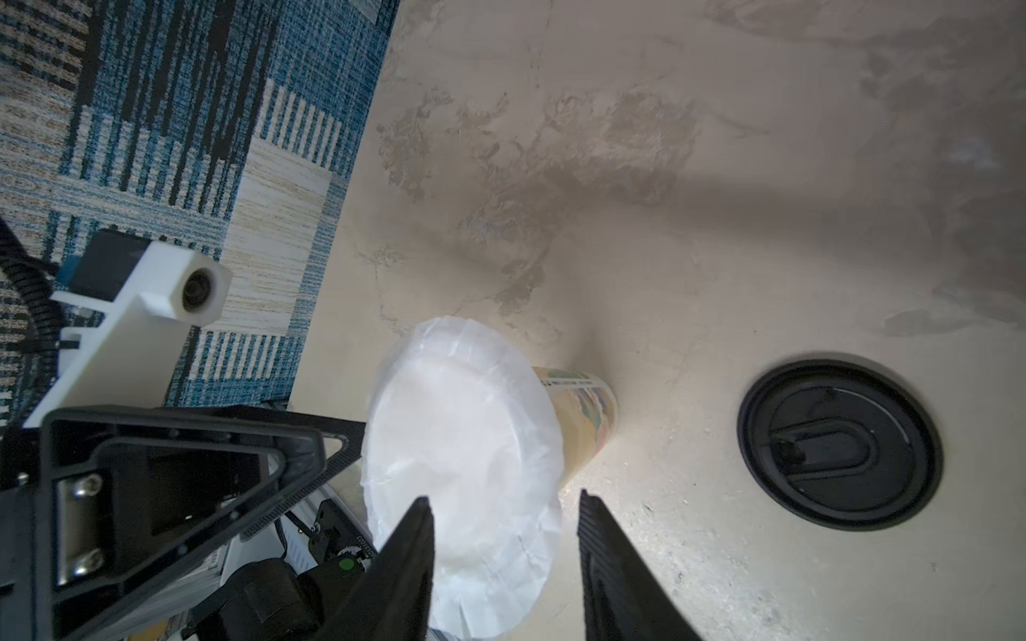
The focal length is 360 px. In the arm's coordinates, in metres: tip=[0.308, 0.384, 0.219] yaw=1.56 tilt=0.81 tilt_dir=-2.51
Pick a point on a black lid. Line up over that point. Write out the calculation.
Black lid: at (839, 442)
Where the gripper would land: (657, 432)
Gap right in the image ~ 0.099 m
Gap up in the image ~ 0.005 m, after correcting for the viewing angle (in raw pixels, the point is below the landing spot)
Image right, in the arm's axes = (cos(yaw), sin(yaw)) = (cos(1.56), sin(1.56)) = (0.011, 1.000)
Image up, in the arm's axes = (-sin(yaw), cos(yaw)) = (-1.000, 0.011)
Move = gap right * image right + gap up * image up = 0.099 * (0.011, 1.000) + 0.005 * (-1.000, 0.011) = (-0.004, 0.099) m
Target = tip + move = (0.308, 0.384) + (-0.004, 0.099) = (0.304, 0.483) m
Length of the move = sqrt((-0.004)**2 + 0.099**2) = 0.099 m
Lined up before the move (within 0.02 m)? 0.099 >= 0.02, so no
